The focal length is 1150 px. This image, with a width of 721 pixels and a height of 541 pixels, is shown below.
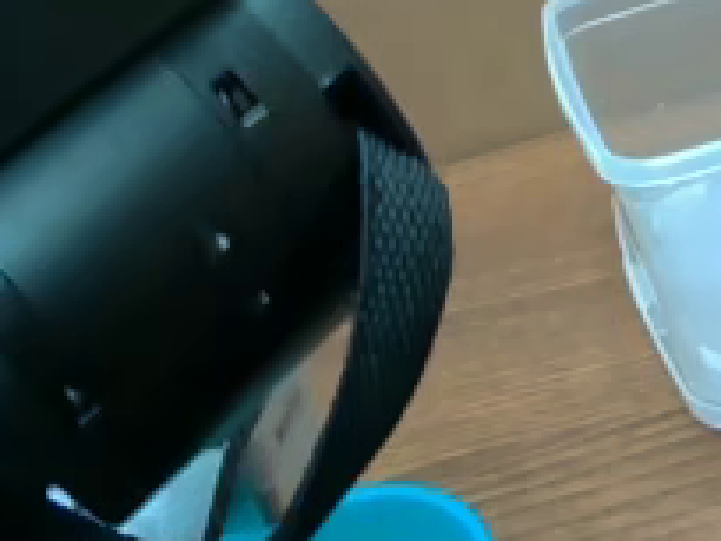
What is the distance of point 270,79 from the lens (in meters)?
0.142

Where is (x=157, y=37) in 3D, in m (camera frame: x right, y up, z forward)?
(-0.025, 0.029, 0.142)

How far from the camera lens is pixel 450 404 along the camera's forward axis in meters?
0.448

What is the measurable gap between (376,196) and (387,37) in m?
0.478

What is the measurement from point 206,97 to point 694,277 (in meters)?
0.240

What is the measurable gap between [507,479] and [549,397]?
0.044 metres

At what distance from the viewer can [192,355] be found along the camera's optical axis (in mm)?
143

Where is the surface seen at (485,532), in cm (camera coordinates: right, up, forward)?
(3.9, -8.0, 35.5)

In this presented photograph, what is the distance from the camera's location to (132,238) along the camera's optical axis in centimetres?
13.6

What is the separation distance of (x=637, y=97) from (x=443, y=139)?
0.170 meters

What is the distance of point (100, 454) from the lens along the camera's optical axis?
0.465 feet

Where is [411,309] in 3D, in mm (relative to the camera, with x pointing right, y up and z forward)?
(7, -5, 154)

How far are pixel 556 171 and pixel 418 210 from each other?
1.479 ft

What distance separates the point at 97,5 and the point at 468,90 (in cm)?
49.6

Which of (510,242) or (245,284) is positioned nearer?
(245,284)

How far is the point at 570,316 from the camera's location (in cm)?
47.2

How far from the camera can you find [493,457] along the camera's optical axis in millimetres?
412

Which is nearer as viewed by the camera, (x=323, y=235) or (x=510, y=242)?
(x=323, y=235)

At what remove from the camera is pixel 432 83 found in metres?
0.621

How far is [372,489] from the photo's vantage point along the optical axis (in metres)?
0.388
